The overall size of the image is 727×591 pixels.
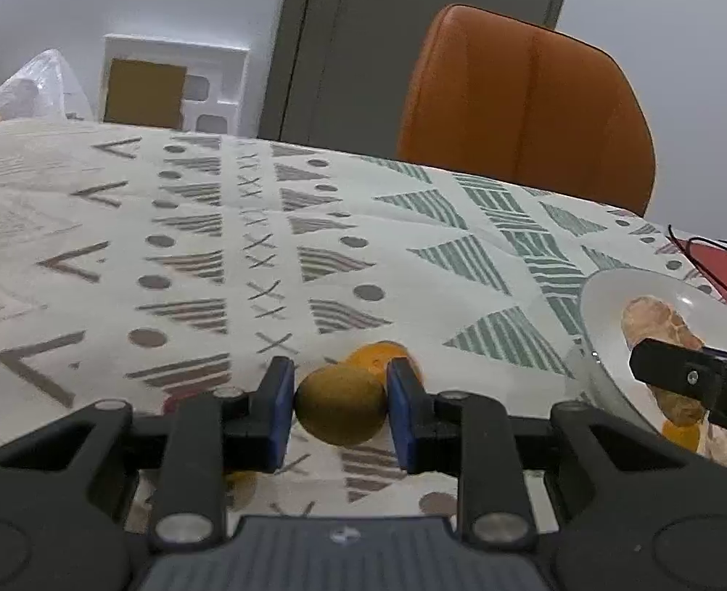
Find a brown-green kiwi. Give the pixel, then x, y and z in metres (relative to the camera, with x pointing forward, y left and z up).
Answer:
(343, 404), at (0.133, 0.005, -0.027)

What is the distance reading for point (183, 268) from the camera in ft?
0.967

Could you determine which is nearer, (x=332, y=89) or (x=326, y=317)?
(x=326, y=317)

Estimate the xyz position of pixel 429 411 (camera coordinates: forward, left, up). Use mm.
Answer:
(112, -14, -25)

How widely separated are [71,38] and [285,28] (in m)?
0.675

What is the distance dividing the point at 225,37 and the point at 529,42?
1.040m

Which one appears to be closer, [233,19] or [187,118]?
[233,19]

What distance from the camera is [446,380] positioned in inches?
10.90

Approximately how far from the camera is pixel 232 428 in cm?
10.0

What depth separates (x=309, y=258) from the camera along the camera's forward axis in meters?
0.328

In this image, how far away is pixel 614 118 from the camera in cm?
77.1

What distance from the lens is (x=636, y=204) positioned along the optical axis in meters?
0.790

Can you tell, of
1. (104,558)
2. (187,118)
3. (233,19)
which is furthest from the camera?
(187,118)

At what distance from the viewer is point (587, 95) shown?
763 millimetres

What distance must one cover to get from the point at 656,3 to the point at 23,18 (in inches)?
71.97

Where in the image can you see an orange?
(382, 356)

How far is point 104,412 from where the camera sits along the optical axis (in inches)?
3.57

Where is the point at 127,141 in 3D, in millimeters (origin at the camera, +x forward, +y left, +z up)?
(412, 200, 127)

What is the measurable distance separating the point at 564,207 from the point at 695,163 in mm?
752
